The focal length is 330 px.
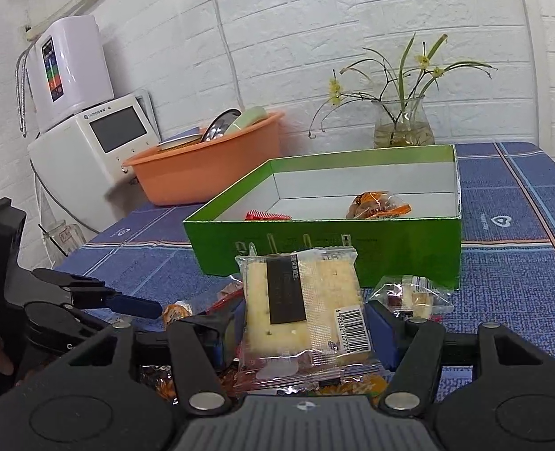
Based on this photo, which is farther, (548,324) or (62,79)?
(62,79)

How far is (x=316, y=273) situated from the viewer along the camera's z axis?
14.9 centimetres

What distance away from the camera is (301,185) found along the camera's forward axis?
0.510m

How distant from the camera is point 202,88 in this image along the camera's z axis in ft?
2.596

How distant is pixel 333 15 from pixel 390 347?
0.684m

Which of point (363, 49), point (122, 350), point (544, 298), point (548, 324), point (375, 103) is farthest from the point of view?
point (363, 49)

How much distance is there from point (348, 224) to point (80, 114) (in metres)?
0.764

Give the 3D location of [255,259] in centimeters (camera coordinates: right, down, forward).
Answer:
(-1.1, 1.6, 15.8)

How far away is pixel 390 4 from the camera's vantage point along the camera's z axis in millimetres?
525

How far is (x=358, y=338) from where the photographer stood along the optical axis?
12.4 centimetres

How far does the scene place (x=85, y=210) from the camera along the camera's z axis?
2.820 ft

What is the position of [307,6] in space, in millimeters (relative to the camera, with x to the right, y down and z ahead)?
(53, -464, 593)

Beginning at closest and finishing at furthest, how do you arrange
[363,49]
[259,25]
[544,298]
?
[544,298], [363,49], [259,25]

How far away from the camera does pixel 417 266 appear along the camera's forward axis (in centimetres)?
25.6

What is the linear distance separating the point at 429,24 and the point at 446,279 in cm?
53.3

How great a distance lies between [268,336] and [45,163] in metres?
1.050

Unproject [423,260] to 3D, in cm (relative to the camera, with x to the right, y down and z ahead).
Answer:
(11.8, 2.8, 25.0)

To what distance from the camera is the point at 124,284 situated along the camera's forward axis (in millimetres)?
415

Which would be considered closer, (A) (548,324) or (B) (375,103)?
(A) (548,324)

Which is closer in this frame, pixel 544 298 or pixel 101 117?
pixel 544 298

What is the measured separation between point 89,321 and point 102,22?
1.023 meters

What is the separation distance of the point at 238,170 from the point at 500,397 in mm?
563

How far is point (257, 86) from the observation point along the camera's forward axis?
0.732m
